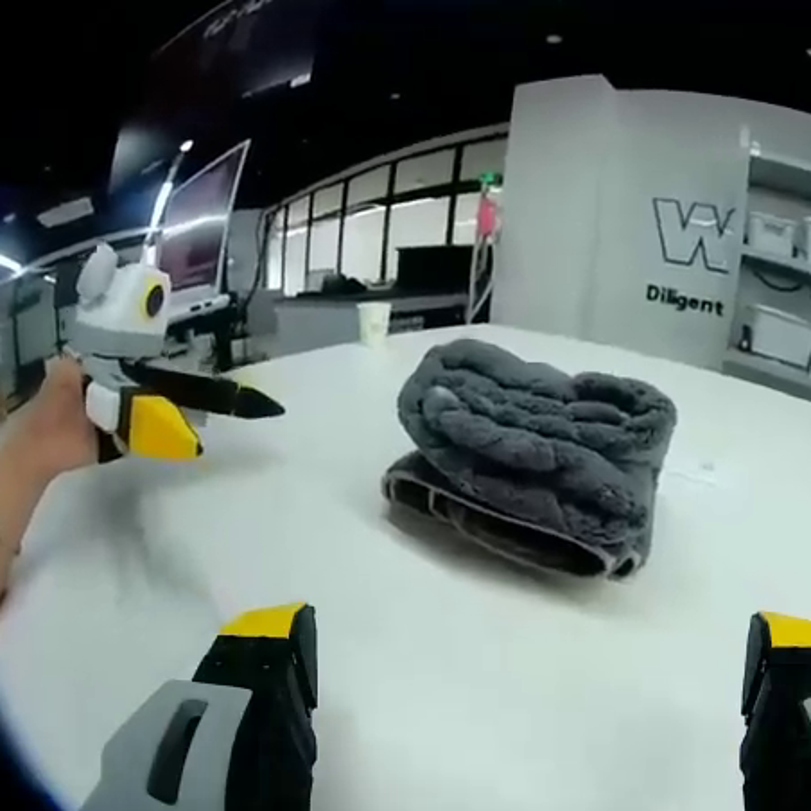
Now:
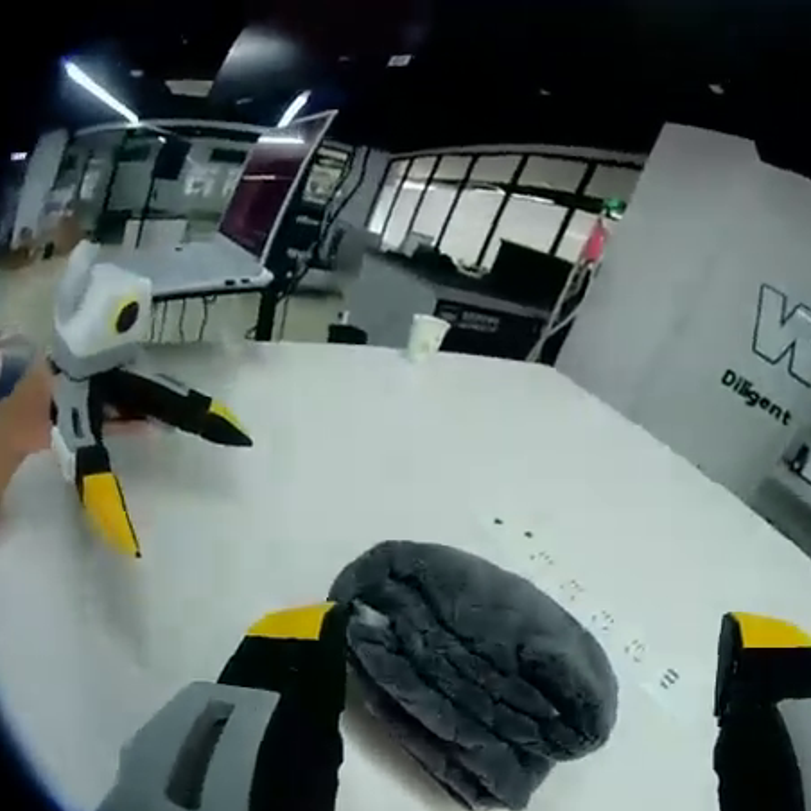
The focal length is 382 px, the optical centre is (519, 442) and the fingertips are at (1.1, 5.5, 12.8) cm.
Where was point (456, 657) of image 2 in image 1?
[523, 402]
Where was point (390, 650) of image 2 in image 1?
[466, 411]
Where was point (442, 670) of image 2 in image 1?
[515, 414]
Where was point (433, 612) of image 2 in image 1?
[491, 379]
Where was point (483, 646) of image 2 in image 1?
[542, 384]
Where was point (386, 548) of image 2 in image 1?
[434, 352]
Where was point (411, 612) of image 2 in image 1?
[473, 383]
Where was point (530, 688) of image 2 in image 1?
[595, 404]
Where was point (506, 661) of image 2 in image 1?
[565, 391]
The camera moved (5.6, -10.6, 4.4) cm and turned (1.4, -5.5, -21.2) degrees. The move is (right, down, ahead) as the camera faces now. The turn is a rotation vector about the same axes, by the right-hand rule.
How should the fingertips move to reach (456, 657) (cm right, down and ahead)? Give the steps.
Match in image 1: (523, 402)
Lens distortion: too large to triangulate
Depth by eye ≈ 14.9 cm
Right of the camera ≈ -2.8 cm
Down from the camera ≈ 9.6 cm
From the fingertips = (right, down, depth) - fingertips = (-2.8, 9.6, 14.9) - (1.1, 5.5, 12.8) = (-3.9, 4.1, 2.1) cm
Would the fingertips close on that exact spot? no
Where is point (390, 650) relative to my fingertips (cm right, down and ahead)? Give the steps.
Match in image 1: (466, 411)
Lens distortion: too large to triangulate
Depth by eye ≈ 14.3 cm
Right of the camera ≈ -5.7 cm
Down from the camera ≈ 9.1 cm
From the fingertips = (right, down, depth) - fingertips = (-5.7, 9.1, 14.3) - (1.1, 5.5, 12.8) = (-6.8, 3.6, 1.5) cm
Would the fingertips close on that exact spot? no
